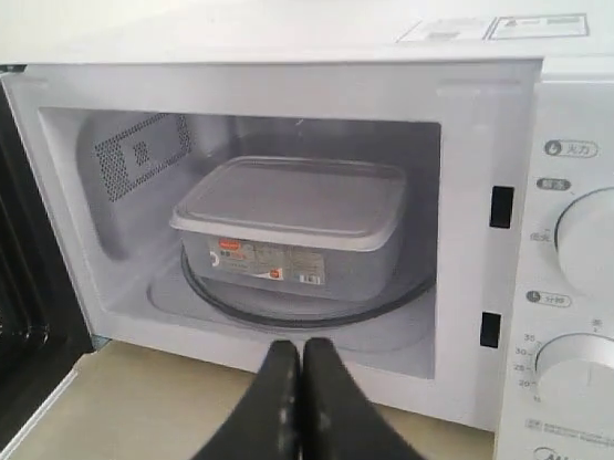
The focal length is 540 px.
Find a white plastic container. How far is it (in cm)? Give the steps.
Pixel: (284, 225)
Edge pixels: (174, 210), (400, 237)
Size in pixels = √((400 − 174)² + (237 − 210)²) = 228 px
Physical size ≈ 18.3 cm
Depth = focal length × physical size / size in pixels = 540 × 18.3 / 228 = 43.3 cm
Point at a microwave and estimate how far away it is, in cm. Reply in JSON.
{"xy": [510, 327], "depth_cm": 28.2}
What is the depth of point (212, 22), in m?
0.446
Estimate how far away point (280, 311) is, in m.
0.428
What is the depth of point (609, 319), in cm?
25.4
